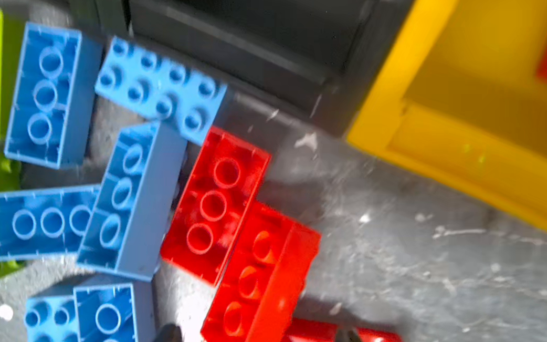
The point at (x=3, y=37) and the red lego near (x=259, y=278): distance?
around 179 mm

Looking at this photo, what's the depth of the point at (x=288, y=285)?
around 159 mm

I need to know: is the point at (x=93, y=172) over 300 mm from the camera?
no

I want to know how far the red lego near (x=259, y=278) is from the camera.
around 160 mm

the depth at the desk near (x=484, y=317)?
around 180 mm

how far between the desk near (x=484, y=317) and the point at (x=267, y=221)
around 114 mm

